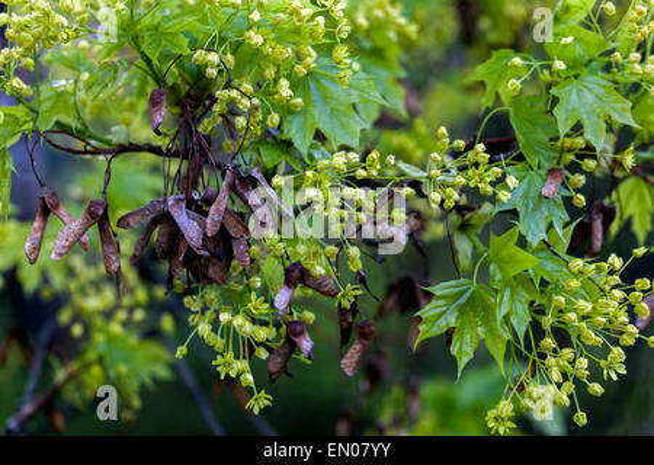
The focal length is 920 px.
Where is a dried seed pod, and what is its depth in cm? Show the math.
Position in the image: (220, 205)
Edge pixels: (210, 236), (231, 170)
Size in the image = sqrt((231 - 210)**2 + (236 - 170)**2) = 69 px
Real size ~ 3.5 cm
Depth = focal length * real size / size in the image = 920 * 3.5 / 69 = 46.7 cm
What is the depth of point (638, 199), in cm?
60.1
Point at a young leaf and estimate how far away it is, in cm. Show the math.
Position in the image: (464, 320)
Edge pixels: (429, 289), (503, 350)
Size in the image = sqrt((503 - 429)**2 + (350 - 289)**2) = 96 px
Real size ~ 5.2 cm
Depth = focal length * real size / size in the image = 920 * 5.2 / 96 = 49.8 cm
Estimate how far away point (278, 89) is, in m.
0.50
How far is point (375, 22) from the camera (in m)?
0.69
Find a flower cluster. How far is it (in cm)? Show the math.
Position in the image: (233, 333)
Edge pixels: (212, 286), (265, 406)
Size in the image = sqrt((265 - 212)**2 + (406 - 286)**2) = 131 px
Real size ~ 7.0 cm
Depth = focal length * real size / size in the image = 920 * 7.0 / 131 = 49.2 cm
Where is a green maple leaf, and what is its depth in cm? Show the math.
Position in the image: (329, 109)
Edge pixels: (285, 135), (372, 82)
Size in the image = sqrt((372 - 285)**2 + (135 - 82)**2) = 102 px
Real size ~ 5.8 cm
Depth = focal length * real size / size in the image = 920 * 5.8 / 102 = 52.3 cm
